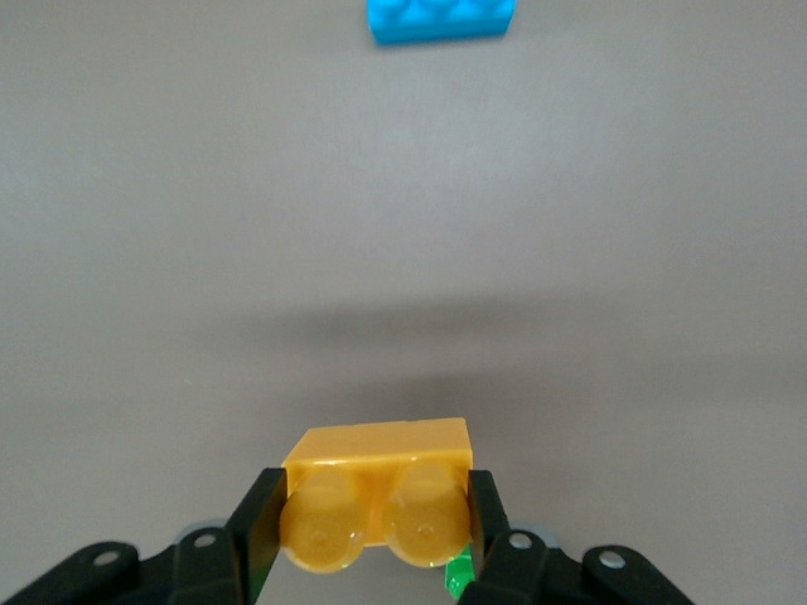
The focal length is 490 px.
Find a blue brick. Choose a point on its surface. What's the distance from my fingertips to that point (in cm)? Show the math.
Where the fingertips would meet: pixel (376, 492), depth ~ 16.4 cm
Blue brick: pixel (399, 22), depth ~ 31.5 cm
Forward = object depth - fingertip depth = 31.5 - 16.4 = 15.1 cm
Right of the fingertips ~ 0.5 cm
Down from the fingertips ~ -24.8 cm
Distance = sqrt(forward**2 + right**2 + down**2) = sqrt(15.1**2 + 0.5**2 + (-24.8)**2) = 29.0 cm
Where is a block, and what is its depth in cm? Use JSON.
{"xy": [380, 484], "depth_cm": 15.8}
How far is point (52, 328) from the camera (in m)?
0.393
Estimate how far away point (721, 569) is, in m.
0.409
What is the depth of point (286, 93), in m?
0.351
